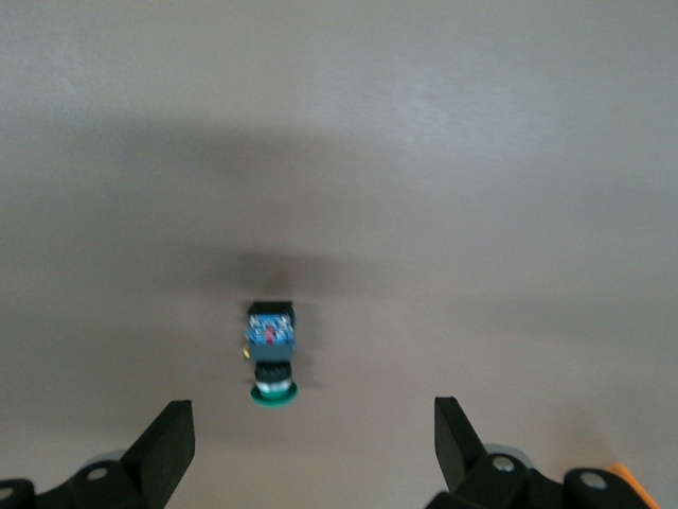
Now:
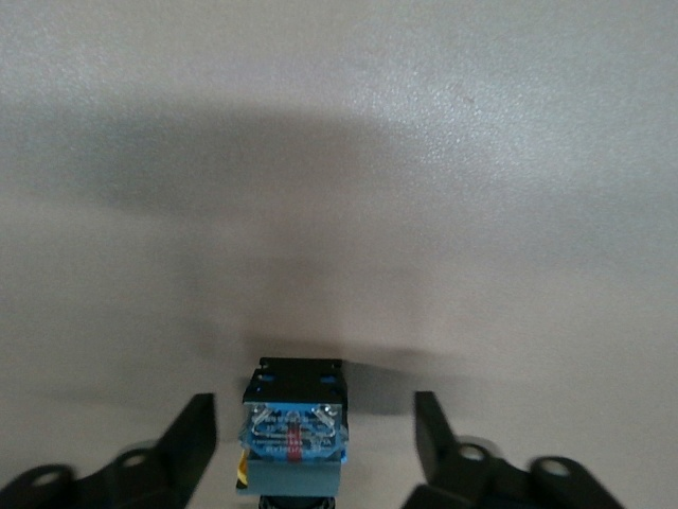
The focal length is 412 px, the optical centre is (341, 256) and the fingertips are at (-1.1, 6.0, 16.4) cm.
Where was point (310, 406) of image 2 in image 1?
[280, 318]
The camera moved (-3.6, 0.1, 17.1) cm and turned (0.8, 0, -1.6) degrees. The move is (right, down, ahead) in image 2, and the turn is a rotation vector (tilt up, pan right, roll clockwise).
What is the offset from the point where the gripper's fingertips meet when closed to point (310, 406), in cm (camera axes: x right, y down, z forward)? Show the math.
Match in image 1: (280, 318)
Lens distortion: small
Without the rotation = (280, 318) rotated by (-0.8, 0, 1.6) degrees = (278, 322)
Parallax in y = 322 - 406 = -84 px
Pixels from centre = 322 - 256 = 66 px
Depth = (focal length * move down - pixels from centre * move ahead) / parallax = (412 * 0.1 - 66 * 17.1) / (-84) = (41.2 - 1128.6) / (-84) = -1087.4 / (-84) = 12.9 cm
Right of the camera = (x - centre x) * depth / focal length = (310 - 341) * 12.9 / 412 = -1.0 cm
Down from the camera = (y - centre y) * depth / focal length = (406 - 256) * 12.9 / 412 = 4.7 cm
Offset = (right, down, depth) - fingertips = (-1.0, 4.7, 12.9) - (-1.1, 6.0, 16.4) = (0.1, -1.3, -3.5) cm
Between the fingers? maybe
